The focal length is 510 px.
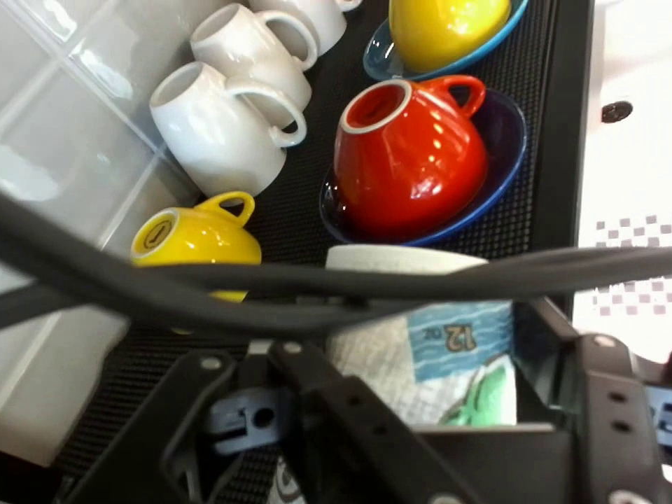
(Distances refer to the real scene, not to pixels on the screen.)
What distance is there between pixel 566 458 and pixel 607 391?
0.058 ft

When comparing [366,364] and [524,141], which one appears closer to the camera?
[366,364]

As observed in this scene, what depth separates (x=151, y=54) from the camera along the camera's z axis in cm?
45.9

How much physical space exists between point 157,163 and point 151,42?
0.11 m

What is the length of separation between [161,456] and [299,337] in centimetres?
4.8

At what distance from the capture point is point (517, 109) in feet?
1.01

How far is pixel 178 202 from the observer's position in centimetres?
46.4

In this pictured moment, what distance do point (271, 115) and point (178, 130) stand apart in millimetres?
82

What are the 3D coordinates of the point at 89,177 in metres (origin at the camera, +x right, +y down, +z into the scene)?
(-0.194, -0.058, 0.399)

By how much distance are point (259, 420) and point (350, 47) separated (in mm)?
472

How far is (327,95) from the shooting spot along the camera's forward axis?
0.48 metres

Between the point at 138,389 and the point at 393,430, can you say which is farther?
the point at 138,389

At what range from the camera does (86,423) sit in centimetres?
36.2

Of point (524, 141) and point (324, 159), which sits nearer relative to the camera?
point (524, 141)

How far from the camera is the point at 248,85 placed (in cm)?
41.1

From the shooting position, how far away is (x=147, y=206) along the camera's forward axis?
437 millimetres

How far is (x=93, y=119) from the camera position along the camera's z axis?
40.7cm

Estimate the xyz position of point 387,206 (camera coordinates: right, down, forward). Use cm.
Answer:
(2.9, -2.6, 29.4)

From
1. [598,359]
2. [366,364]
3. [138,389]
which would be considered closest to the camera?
[598,359]

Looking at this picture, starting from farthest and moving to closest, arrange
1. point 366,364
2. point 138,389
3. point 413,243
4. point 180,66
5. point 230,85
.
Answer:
point 180,66, point 230,85, point 138,389, point 413,243, point 366,364

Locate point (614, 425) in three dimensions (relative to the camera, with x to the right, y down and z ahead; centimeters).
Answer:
(4.7, 3.0, 8.8)

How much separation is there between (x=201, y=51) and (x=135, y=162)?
11.3 centimetres

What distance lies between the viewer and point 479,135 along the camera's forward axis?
305 mm
